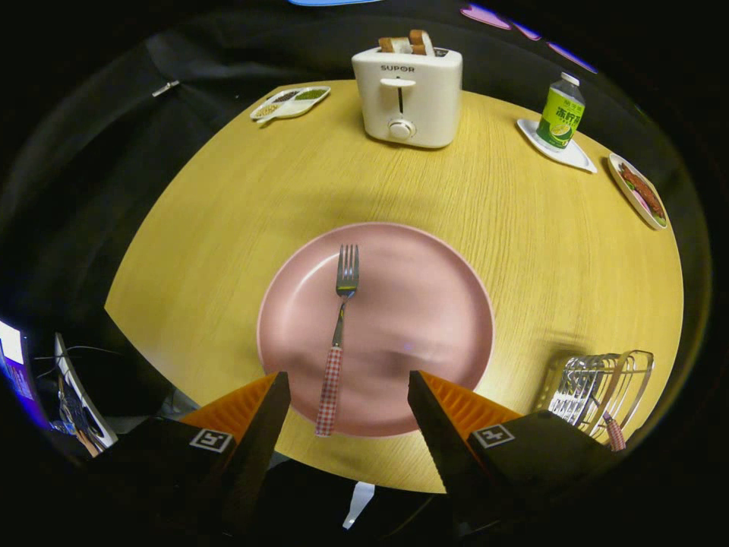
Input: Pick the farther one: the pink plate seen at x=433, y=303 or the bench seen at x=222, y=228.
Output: The bench
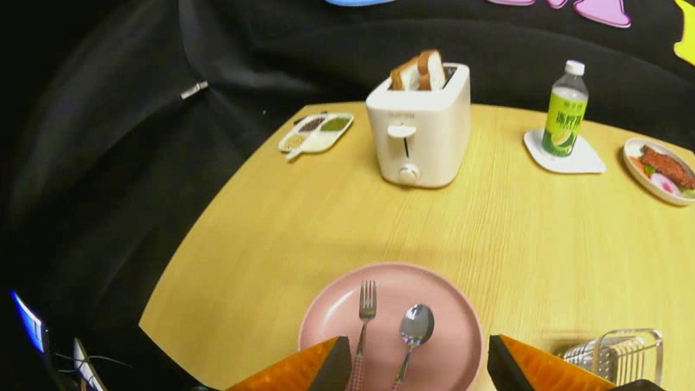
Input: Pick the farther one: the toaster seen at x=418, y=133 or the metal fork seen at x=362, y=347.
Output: The toaster
